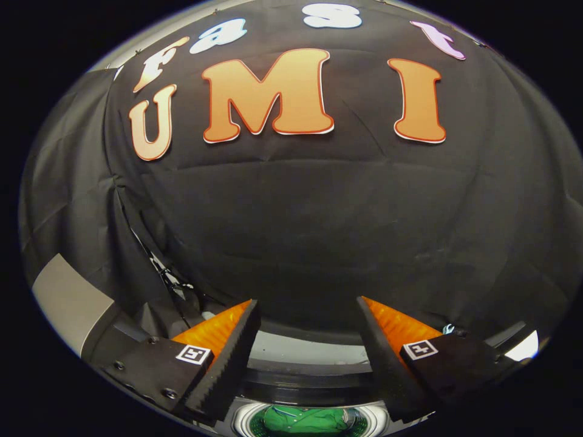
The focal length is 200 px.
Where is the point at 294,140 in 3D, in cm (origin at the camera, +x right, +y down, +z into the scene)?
(0.4, -23.4, 48.4)

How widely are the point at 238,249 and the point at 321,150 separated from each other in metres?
0.464

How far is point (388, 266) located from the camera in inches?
21.63

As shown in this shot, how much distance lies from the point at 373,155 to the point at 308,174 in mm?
180

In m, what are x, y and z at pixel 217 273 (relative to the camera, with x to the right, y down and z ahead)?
(-0.327, 0.269, 0.793)

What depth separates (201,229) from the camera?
0.698 m

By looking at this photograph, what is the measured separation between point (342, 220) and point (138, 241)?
99.5cm

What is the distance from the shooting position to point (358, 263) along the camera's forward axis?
0.569 metres

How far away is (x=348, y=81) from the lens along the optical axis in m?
0.379

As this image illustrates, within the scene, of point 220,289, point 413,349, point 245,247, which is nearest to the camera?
point 413,349

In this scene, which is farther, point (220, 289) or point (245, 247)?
point (220, 289)

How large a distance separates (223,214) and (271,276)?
303mm

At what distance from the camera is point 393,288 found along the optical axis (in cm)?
58.3

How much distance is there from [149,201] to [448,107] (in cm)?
118.4

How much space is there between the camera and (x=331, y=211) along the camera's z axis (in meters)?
0.528

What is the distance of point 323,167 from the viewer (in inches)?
19.47

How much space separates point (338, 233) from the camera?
545 mm

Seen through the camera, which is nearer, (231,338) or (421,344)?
(421,344)

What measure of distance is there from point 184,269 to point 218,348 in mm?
1016

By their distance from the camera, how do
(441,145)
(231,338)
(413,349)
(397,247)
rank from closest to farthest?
(413,349) → (231,338) → (441,145) → (397,247)

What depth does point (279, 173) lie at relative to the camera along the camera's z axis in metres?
0.528

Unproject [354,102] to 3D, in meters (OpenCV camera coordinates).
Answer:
(0.152, -0.344, 0.408)

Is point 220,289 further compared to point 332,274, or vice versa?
point 220,289
